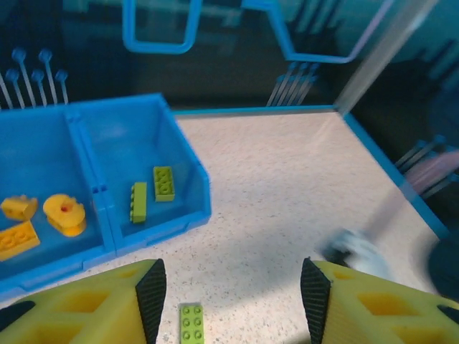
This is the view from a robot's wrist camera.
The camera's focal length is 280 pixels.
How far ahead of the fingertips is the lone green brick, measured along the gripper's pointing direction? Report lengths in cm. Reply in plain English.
That'd be 18.3 cm.
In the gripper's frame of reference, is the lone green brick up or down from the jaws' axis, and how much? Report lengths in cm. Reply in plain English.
It's 29.7 cm down.
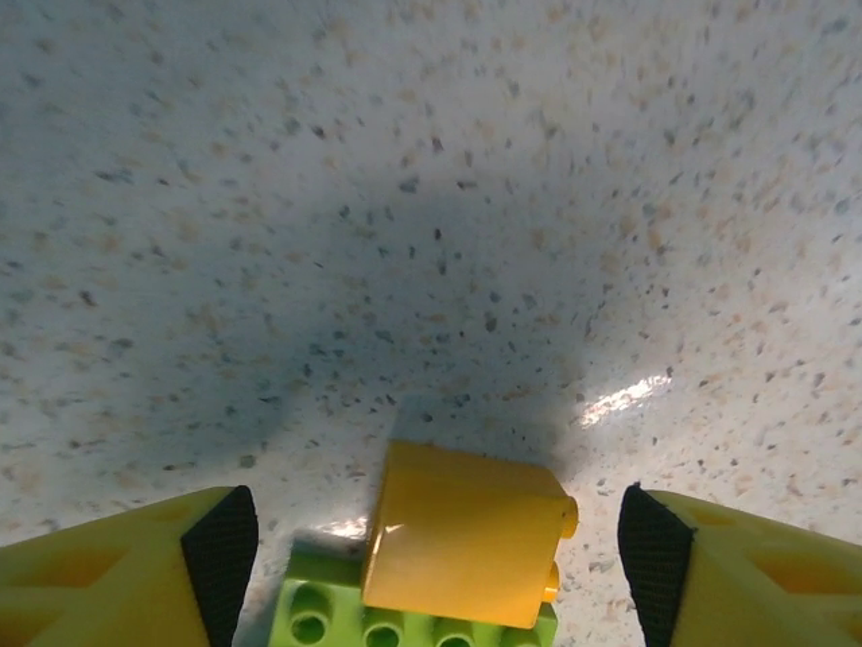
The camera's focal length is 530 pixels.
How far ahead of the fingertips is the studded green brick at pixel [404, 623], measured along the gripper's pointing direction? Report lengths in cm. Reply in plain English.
That'd be 0.5 cm.
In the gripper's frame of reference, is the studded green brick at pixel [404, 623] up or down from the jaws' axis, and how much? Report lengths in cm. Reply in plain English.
It's 3.9 cm down.
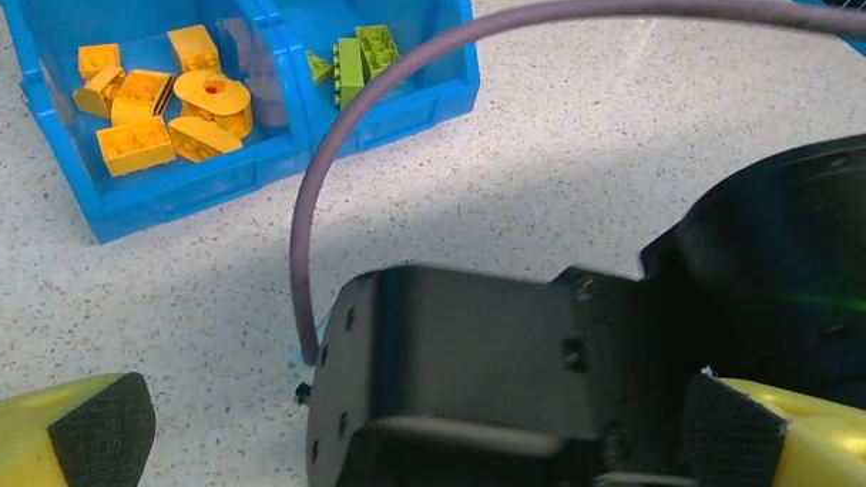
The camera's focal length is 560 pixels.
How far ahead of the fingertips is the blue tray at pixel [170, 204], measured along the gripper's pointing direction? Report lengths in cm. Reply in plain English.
That'd be 26.2 cm.
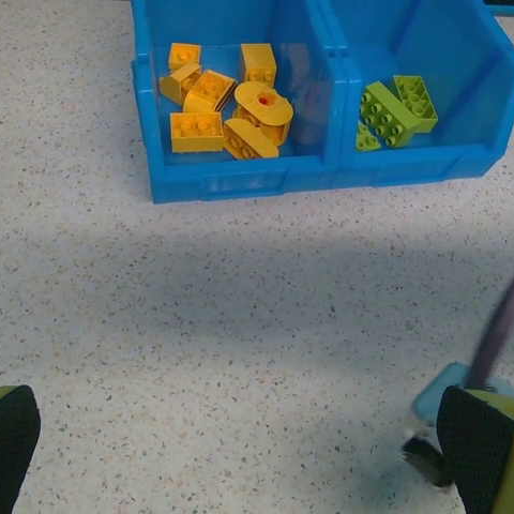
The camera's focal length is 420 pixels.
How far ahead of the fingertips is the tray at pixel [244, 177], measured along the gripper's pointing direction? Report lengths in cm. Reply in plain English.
That'd be 26.2 cm.
